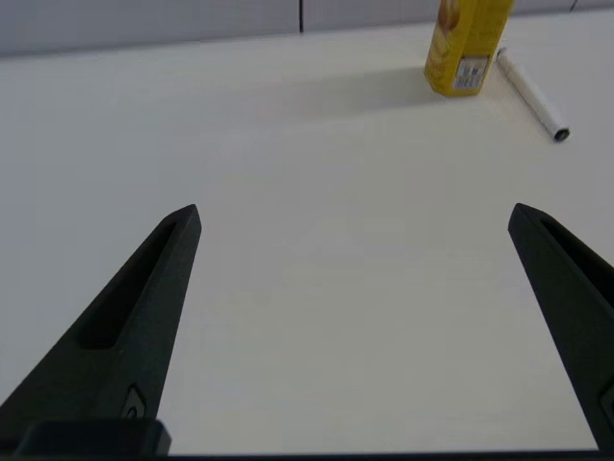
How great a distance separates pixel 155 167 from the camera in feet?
1.34

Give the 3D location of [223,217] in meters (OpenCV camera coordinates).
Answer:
(-0.074, -0.012, 0.371)

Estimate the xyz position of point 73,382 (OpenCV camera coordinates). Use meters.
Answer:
(-0.038, 0.025, 0.068)

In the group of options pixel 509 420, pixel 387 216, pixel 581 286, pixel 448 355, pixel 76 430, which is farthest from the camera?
pixel 387 216

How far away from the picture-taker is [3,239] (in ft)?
1.18

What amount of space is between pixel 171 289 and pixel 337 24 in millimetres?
533

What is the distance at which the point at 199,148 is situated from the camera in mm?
423

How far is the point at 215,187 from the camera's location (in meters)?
0.39

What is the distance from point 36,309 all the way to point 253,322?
6.53 inches

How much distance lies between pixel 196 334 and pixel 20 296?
0.14 m

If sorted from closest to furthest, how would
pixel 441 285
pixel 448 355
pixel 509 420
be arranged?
pixel 509 420
pixel 448 355
pixel 441 285

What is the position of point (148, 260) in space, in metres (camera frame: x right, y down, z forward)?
(-0.037, 0.007, 0.098)

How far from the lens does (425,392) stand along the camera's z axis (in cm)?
27.7

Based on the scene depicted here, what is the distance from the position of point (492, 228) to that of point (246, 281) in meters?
0.22

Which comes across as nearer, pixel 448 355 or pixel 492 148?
pixel 448 355

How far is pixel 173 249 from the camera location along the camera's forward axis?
100 mm

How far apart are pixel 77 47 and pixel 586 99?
24.13 inches

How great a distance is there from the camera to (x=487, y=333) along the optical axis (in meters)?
0.30

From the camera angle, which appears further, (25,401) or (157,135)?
(157,135)

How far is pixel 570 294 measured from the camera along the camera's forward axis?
0.09m

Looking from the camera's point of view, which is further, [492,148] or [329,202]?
[492,148]

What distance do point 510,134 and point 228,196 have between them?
11.97 inches

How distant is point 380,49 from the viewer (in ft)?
1.73
